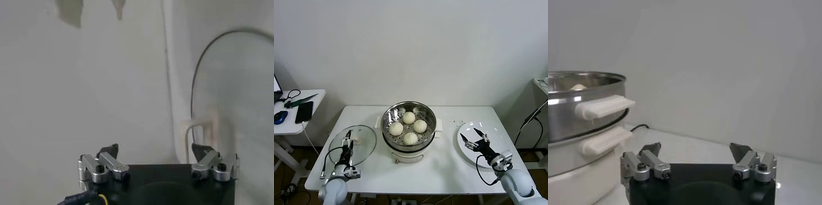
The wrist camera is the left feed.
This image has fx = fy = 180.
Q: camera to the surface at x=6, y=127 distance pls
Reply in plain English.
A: Roughly 566 millimeters from the viewpoint.
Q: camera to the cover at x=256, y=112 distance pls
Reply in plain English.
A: Roughly 191 millimeters from the viewpoint.
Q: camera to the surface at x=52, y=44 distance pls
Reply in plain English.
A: Roughly 526 millimeters from the viewpoint.
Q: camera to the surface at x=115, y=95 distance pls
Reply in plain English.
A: Roughly 567 millimeters from the viewpoint.
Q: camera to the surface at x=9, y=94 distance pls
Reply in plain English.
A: Roughly 546 millimeters from the viewpoint.
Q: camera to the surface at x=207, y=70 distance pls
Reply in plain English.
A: Roughly 294 millimeters from the viewpoint.
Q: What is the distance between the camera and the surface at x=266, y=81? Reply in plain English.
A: It's roughly 171 millimeters from the lens.
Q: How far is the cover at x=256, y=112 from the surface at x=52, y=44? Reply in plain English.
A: Around 527 millimeters.
